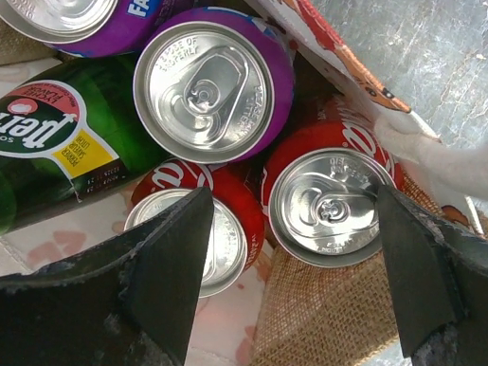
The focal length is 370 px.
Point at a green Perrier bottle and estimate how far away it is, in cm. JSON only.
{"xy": [57, 138], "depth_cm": 13.8}
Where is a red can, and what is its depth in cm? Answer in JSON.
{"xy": [326, 203], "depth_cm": 14.9}
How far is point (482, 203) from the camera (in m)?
0.273
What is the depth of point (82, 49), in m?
0.146
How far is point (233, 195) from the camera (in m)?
0.160
